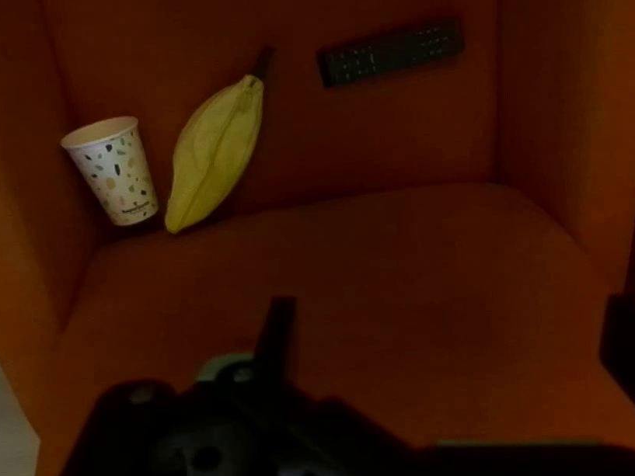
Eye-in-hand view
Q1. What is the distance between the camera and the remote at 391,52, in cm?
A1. Roughly 70.9 cm

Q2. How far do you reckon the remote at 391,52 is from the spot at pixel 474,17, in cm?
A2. Roughly 12.2 cm

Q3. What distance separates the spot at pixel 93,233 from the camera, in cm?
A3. Roughly 73.4 cm

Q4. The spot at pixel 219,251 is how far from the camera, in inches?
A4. Roughly 27.1 in

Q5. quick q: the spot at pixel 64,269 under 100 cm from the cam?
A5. Yes

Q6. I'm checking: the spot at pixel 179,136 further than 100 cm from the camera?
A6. No

